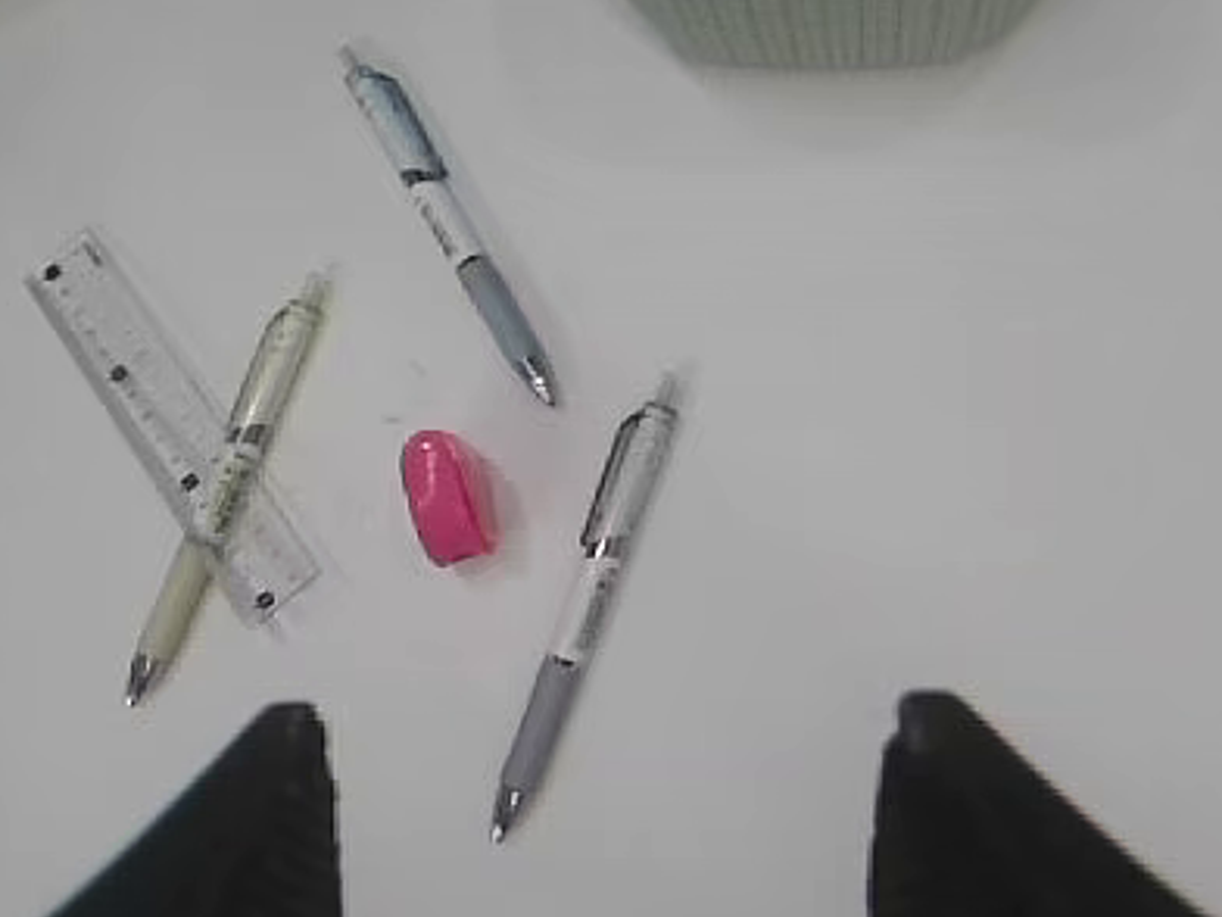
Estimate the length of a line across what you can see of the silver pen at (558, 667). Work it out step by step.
True size ≈ 15.0 cm
Endpoints: (494, 839), (668, 375)
Apparent size = √((668 − 494)² + (839 − 375)²) = 496 px
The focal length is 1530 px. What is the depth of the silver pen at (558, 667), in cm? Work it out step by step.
Depth = focal length × true size / apparent size = 1530 × 15.0 / 496 = 46.3 cm
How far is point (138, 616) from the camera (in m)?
0.50
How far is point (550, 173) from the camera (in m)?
0.51
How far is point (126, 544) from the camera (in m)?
0.50
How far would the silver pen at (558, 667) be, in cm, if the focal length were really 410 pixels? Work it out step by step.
Depth = focal length × true size / apparent size = 410 × 15.0 / 496 = 12.4 cm
